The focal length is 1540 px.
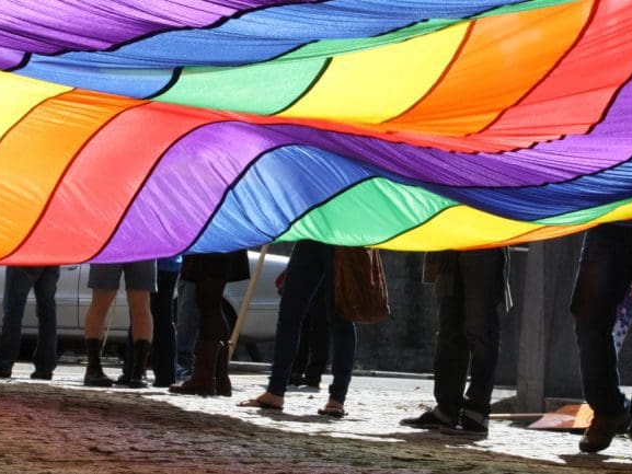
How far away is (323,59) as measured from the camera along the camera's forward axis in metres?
6.41

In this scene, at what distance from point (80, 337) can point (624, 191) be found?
8741mm

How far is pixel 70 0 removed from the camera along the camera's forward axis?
5447 millimetres

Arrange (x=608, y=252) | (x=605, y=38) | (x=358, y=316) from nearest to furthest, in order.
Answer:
(x=605, y=38), (x=608, y=252), (x=358, y=316)

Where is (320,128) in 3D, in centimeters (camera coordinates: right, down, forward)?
(2, -49, 702)

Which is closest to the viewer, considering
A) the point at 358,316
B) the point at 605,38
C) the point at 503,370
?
the point at 605,38

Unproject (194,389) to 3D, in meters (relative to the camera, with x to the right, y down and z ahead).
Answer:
(-0.77, 0.97, 9.83)

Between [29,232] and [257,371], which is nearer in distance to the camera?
[29,232]

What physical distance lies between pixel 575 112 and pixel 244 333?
8553mm

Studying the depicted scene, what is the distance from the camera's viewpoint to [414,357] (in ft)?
58.1

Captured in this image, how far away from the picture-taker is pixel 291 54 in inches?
242

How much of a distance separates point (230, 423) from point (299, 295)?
153cm

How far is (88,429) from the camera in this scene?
21.8 ft

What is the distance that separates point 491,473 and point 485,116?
1.71m

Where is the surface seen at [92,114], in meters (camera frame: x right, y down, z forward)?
(-1.11, -0.61, 7.72)

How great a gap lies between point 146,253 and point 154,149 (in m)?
0.66

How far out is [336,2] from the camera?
18.1 feet

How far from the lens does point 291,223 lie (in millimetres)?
8542

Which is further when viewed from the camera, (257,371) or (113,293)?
(257,371)

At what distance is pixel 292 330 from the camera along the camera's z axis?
29.4ft

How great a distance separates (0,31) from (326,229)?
317 centimetres

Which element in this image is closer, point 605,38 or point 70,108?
point 605,38

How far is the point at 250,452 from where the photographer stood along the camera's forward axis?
620cm
